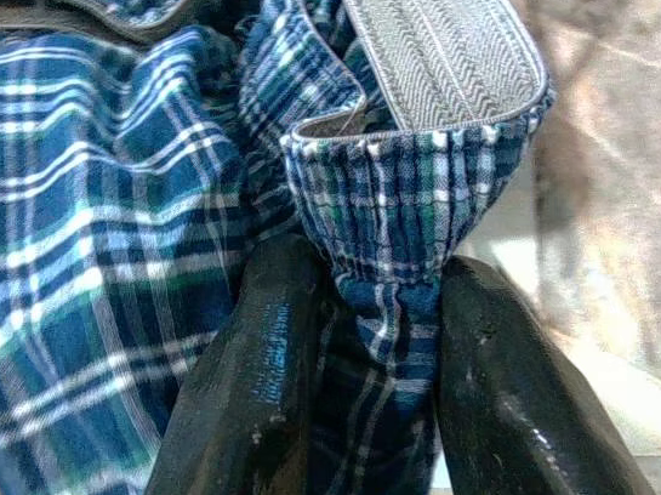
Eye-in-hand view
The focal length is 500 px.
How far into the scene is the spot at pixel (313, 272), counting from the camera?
8.1 cm
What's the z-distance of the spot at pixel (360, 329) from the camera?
8.4 cm
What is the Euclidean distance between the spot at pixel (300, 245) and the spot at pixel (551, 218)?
67.5 cm
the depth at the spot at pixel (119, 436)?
8.0 cm
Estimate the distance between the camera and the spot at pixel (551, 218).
68.1 cm
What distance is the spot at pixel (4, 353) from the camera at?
8.3 cm
